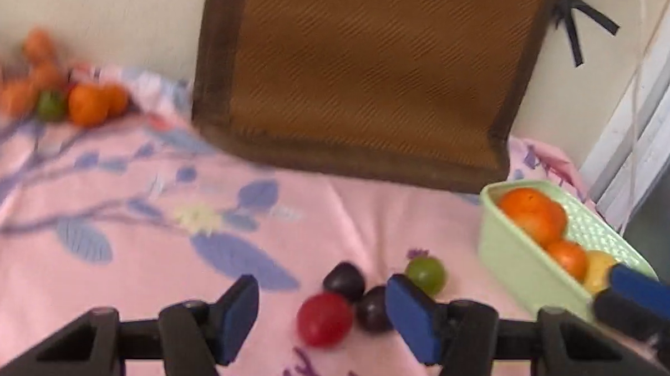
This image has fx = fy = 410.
Suppose the red fruit near column 324, row 318 and the yellow fruit near column 595, row 281 trade spots. Would the red fruit near column 324, row 318 then be the one farther left in the image?
No.

Suppose the image is rotated so its right edge becomes the top edge. Would the yellow fruit near column 595, row 281 be below or above the green fruit near column 426, row 273?
Above.

If the photo is rotated 180 degrees, on which side of the green fruit near column 426, row 273 does the red fruit near column 324, row 318 appear, left or right?
Right.

Measured horizontally, which side edge of the photo is a shorter distance from the light green basket near column 521, row 266: right or left?
Right.

